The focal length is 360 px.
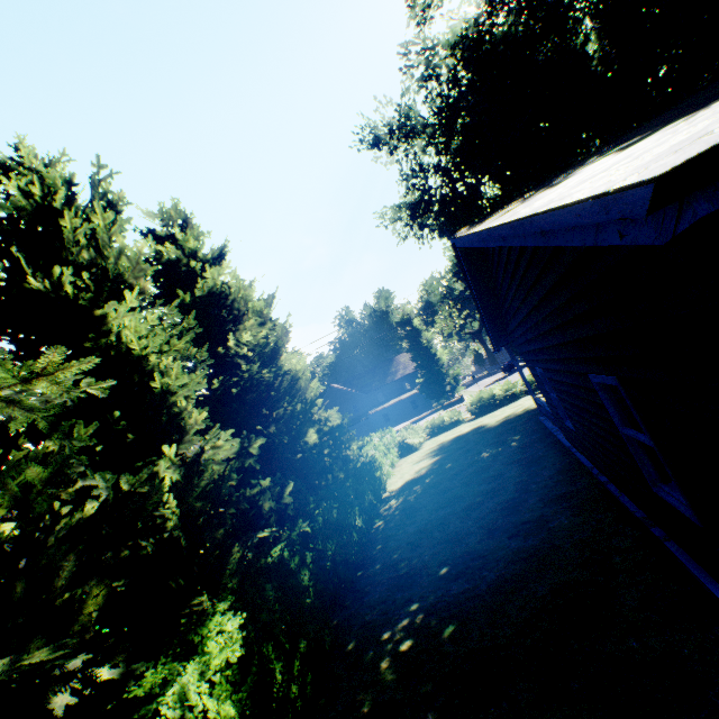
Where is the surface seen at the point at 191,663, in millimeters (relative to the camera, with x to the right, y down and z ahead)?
(-1933, 3497, 4137)

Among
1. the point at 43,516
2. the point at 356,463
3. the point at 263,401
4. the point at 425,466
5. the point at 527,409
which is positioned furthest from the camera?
the point at 527,409

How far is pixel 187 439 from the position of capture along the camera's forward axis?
751cm

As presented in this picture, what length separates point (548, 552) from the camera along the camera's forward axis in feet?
20.2

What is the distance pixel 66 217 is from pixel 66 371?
523cm

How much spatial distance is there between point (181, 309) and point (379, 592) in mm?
9881

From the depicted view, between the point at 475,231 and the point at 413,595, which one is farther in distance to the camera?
the point at 413,595

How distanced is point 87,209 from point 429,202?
59.4 ft

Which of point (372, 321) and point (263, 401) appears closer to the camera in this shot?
point (263, 401)

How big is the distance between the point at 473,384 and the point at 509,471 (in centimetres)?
6387

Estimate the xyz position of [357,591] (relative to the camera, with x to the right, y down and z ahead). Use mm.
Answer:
(-37, 5105, 7910)

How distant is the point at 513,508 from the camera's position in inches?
332

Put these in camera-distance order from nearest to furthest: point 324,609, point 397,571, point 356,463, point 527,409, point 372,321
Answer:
point 324,609 → point 397,571 → point 356,463 → point 527,409 → point 372,321

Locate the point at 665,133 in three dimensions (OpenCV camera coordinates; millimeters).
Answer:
(1479, -1093, 1736)

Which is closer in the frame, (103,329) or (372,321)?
(103,329)

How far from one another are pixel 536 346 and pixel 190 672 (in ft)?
24.8

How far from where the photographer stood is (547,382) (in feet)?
30.4

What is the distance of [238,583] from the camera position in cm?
600

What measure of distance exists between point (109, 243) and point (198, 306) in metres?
5.09

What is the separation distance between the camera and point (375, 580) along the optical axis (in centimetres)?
805

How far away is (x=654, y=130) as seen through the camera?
8.25ft

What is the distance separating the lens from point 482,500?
980 centimetres

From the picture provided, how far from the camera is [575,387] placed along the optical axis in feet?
19.1
